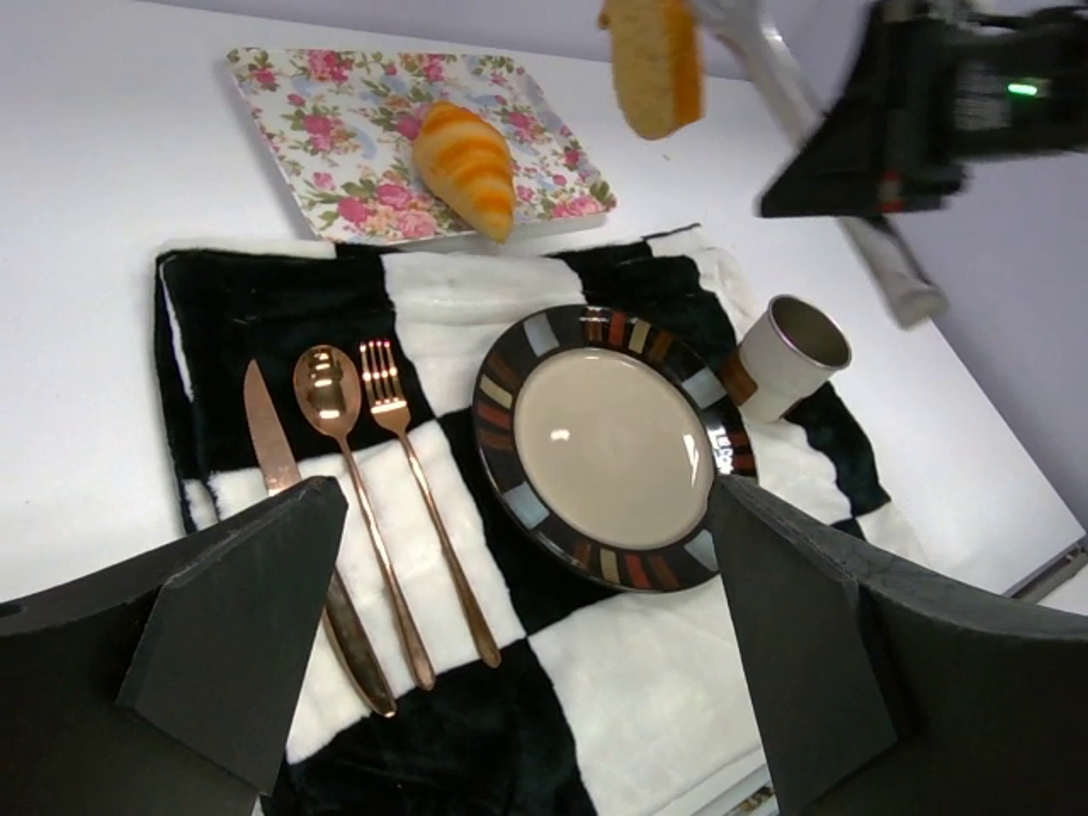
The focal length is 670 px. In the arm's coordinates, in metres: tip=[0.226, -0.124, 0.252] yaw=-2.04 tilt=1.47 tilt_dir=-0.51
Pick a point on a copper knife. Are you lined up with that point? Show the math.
Copper knife: pixel (349, 638)
Going straight down, the gripper lands at: (353, 688)
Error right in the image ≈ -0.006 m
Error up in the image ≈ 0.024 m
Image right, in the arm's axes = (cos(yaw), sin(yaw)) = (cos(-2.04), sin(-2.04)) = (-0.452, -0.892)
Image up, in the arm's axes = (-sin(yaw), cos(yaw)) = (0.892, -0.452)
Move = error right * image right + error up * image up = -0.006 * (-0.452, -0.892) + 0.024 * (0.892, -0.452) = (0.024, -0.005) m
Goal = tip + move = (0.226, -0.124) + (0.024, -0.005) = (0.250, -0.129) m
Distance to move = sqrt(0.024^2 + (-0.005)^2) = 0.025 m
Lined up (within 0.02 m)? 0.025 >= 0.02, so no
